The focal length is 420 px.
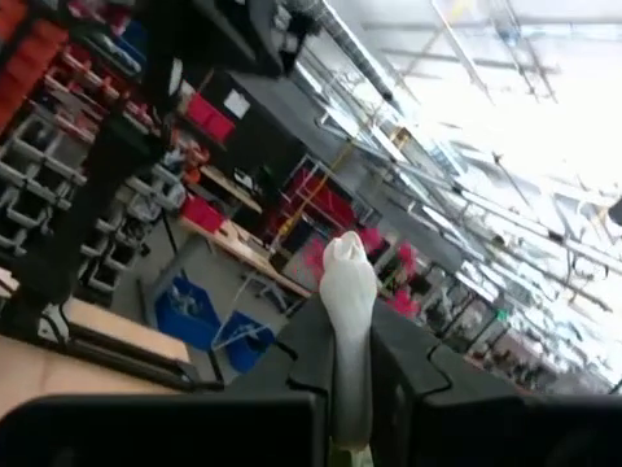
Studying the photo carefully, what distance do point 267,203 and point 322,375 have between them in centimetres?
524.8

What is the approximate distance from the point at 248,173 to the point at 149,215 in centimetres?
309.2

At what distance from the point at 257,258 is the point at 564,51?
8.383 ft

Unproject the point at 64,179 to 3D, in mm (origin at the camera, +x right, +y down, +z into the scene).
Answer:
(-1249, -271, 2071)

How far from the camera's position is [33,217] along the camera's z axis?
2.072 meters

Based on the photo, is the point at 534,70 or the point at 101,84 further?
the point at 534,70

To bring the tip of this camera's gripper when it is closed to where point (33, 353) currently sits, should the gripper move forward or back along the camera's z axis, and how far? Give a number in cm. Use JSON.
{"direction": "forward", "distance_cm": 55.7}

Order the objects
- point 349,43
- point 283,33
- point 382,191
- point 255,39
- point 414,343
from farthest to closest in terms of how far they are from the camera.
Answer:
point 382,191 > point 349,43 > point 283,33 > point 255,39 > point 414,343

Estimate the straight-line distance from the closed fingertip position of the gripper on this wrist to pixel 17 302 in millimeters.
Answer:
748

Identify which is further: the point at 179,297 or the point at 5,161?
the point at 179,297

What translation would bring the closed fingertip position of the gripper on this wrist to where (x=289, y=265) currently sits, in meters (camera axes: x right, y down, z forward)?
(-0.161, 0.205, 2.848)

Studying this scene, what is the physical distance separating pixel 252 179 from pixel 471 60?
9.258 feet

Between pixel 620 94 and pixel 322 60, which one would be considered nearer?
pixel 620 94

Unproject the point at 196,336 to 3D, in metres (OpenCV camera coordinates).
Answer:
(-0.795, 0.713, 2.869)

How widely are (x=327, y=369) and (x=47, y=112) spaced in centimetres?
241.9

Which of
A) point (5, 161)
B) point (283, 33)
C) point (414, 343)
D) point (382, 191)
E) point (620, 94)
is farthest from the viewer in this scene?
point (382, 191)

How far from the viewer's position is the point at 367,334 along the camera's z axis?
0.273 feet

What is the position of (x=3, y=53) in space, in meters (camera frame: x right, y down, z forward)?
(-1.563, -0.911, 2.066)

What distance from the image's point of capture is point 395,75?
15.569 feet

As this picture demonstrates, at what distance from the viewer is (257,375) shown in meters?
0.062

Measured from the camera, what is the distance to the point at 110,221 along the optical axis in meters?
2.246

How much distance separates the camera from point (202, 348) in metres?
2.924

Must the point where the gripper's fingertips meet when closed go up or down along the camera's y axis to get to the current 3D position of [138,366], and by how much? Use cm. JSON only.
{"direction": "down", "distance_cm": 24.1}

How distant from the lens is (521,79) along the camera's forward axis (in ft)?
11.430

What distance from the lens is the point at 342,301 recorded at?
3.51 inches

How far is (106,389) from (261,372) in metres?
0.781

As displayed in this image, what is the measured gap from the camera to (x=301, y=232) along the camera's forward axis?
9.594 feet
